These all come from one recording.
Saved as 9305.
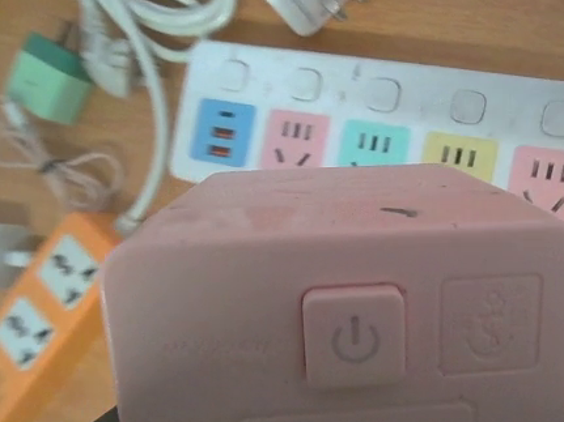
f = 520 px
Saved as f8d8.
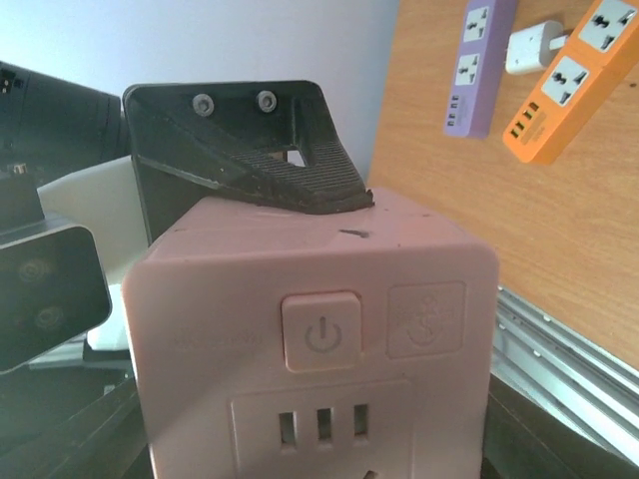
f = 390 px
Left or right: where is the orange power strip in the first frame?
left
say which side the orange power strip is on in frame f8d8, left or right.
right
